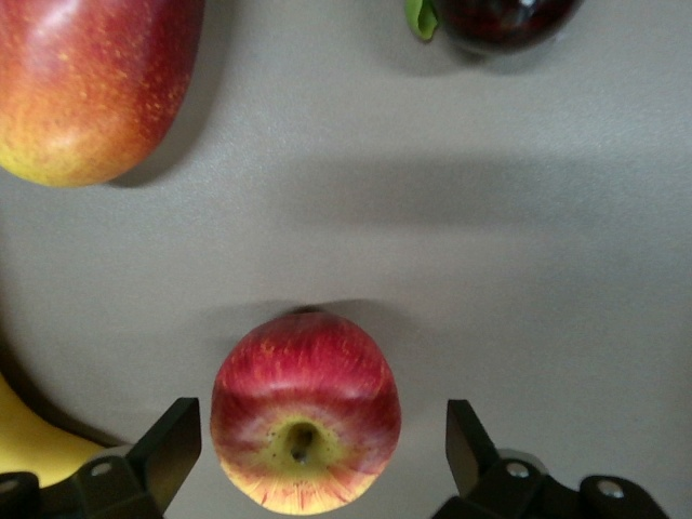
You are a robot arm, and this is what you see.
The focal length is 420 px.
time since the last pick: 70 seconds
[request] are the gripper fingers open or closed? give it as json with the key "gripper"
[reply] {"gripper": "open"}
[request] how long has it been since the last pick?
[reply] it's been 70 seconds since the last pick.
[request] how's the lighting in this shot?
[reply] it's a bit dim but clear enough to see everything, with soft shadows on the grey surface.
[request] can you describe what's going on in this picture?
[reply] a plain grey surface has a few fruit-like things spread out on it, including a red and yellow apple near the bottom. there's a bigger red and yellow fruit at the top left, a shiny dark round thing with a bit of green at the top, and something yellow and curved at the lower left. two black gripper fingers reach in from the bottom edge.
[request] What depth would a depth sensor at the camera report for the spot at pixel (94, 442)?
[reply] Roughly 21.6 cm
